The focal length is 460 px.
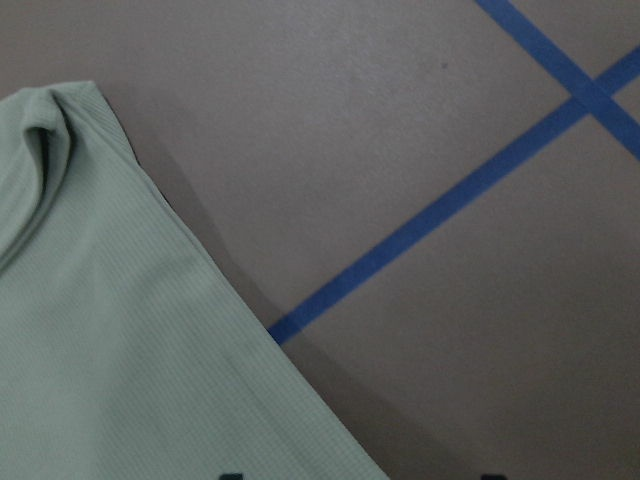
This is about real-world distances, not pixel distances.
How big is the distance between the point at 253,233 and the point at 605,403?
162 millimetres

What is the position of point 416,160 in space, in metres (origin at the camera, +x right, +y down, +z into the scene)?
(0.043, -0.035, 0.207)

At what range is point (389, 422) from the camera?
0.19m

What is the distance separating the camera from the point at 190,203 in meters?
0.24

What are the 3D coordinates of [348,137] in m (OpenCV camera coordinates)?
(0.013, -0.048, 0.218)

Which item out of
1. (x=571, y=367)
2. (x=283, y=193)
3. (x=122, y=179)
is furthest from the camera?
(x=122, y=179)

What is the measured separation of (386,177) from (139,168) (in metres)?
0.13

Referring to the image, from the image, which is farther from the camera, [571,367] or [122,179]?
[122,179]

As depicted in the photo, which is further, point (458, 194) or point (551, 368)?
point (458, 194)

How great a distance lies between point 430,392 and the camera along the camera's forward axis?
19.0cm

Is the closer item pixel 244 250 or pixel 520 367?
pixel 520 367

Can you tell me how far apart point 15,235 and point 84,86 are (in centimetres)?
9.3

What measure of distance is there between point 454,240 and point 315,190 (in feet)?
0.22

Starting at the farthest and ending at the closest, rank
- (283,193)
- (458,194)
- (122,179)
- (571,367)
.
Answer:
(122,179) > (283,193) > (458,194) > (571,367)

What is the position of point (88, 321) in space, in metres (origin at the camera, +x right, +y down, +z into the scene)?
(-0.118, 0.042, 0.234)

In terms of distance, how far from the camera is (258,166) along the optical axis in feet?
0.75

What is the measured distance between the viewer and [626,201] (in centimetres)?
18.1

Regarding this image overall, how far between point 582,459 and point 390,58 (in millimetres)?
185

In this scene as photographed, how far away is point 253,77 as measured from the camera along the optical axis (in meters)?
0.24

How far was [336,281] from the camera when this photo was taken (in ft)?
0.68

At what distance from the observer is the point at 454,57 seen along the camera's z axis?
0.21m

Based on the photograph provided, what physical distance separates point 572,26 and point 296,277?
0.16m

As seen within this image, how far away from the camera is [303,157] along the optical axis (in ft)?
0.73
